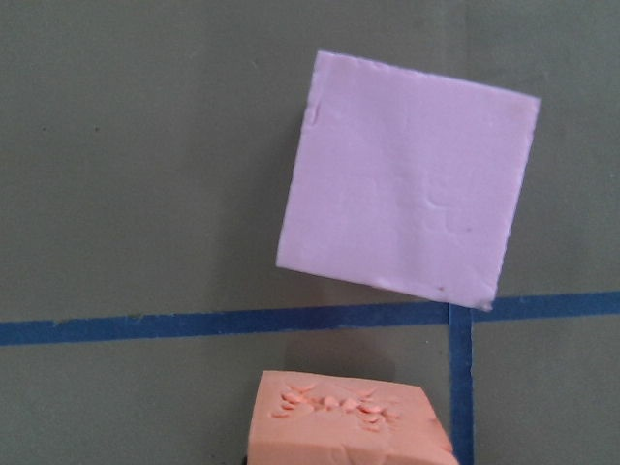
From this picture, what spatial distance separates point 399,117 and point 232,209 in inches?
3.34

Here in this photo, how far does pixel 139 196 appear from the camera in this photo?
180mm

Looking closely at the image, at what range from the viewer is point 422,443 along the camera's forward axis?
123mm

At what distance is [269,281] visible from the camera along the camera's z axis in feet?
0.604

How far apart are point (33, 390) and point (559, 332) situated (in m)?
0.220

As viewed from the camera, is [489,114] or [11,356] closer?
[489,114]

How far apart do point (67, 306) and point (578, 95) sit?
0.735 feet

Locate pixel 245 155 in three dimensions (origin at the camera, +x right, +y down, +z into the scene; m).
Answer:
(-0.026, -0.032, 0.180)

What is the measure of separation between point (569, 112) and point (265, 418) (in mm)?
164

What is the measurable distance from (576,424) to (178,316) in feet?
0.574

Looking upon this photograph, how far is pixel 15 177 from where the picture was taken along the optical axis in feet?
0.586

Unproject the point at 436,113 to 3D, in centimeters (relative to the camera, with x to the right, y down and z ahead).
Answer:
(3.4, -3.3, 12.1)

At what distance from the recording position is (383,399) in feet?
0.472

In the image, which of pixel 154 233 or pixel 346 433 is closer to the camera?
pixel 346 433

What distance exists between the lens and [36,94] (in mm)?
176

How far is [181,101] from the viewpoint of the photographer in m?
0.178

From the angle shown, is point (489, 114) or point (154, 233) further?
point (154, 233)

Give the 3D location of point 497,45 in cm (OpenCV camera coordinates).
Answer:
(7.4, -7.6, 17.9)

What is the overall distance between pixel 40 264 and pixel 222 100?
0.099 meters

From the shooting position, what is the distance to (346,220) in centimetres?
12.4

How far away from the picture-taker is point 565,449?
0.193 metres
